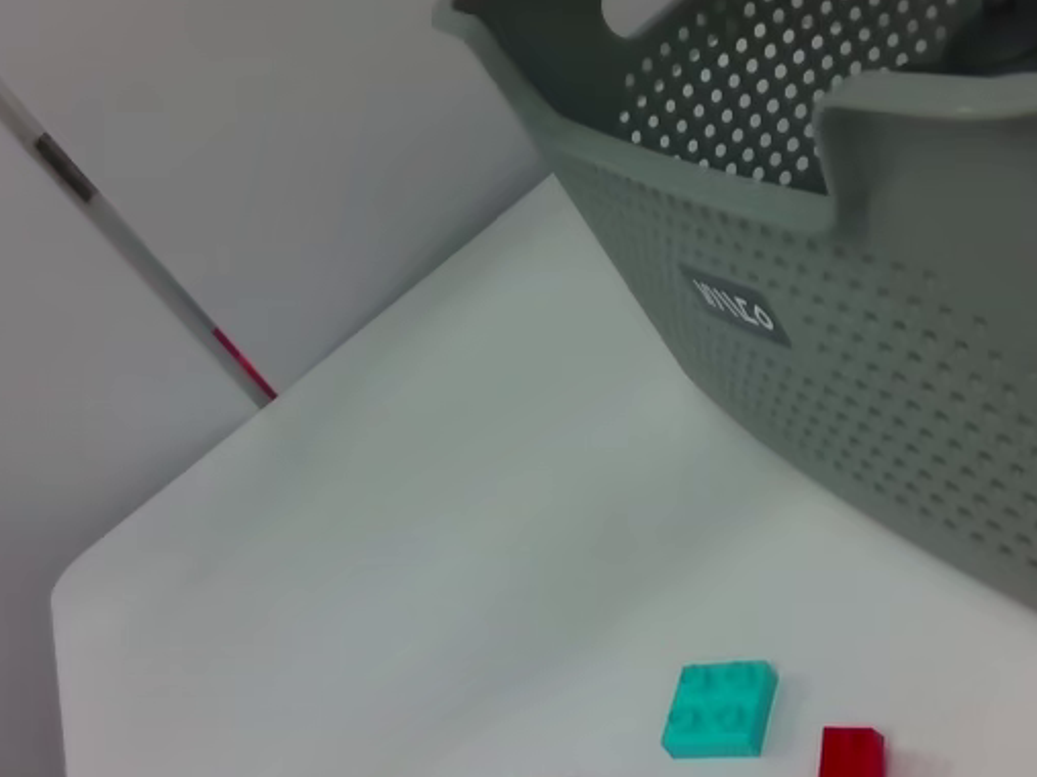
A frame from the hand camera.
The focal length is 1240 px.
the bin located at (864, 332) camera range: 0.309 m
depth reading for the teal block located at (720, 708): 0.393 m
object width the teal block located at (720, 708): 0.033 m
